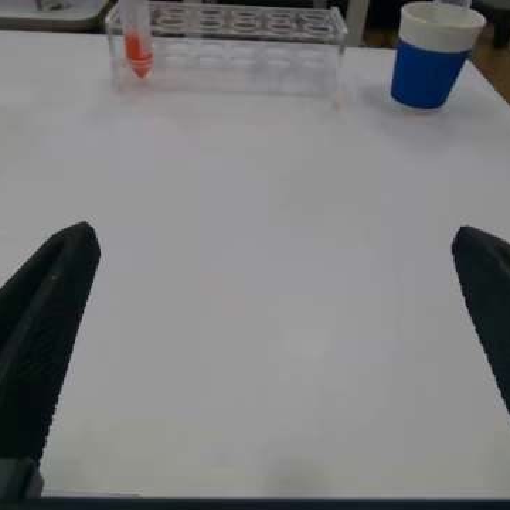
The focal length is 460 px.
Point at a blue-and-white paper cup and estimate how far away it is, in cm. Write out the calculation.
Position in the image: (425, 40)
Opposite edges: (397, 51), (465, 60)
Apparent size = √((465 - 397)² + (60 - 51)²) = 69 px
Real size ≈ 6.5 cm
Distance = focal length × real size / apparent size = 460 × 6.5 / 69 = 43.3 cm
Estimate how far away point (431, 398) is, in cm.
25.1
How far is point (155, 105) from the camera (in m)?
0.480
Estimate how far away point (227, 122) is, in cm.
46.1
